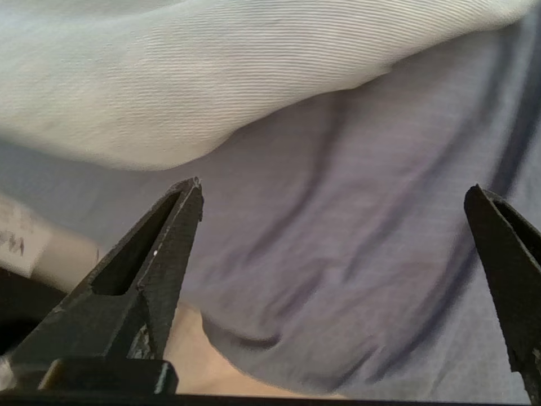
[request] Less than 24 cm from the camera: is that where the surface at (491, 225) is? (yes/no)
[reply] Yes.
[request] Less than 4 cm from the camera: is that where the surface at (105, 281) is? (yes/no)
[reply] No.
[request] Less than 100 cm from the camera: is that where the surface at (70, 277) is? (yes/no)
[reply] Yes.
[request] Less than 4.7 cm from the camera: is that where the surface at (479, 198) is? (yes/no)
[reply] No.
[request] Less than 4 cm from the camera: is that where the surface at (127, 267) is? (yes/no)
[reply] No.
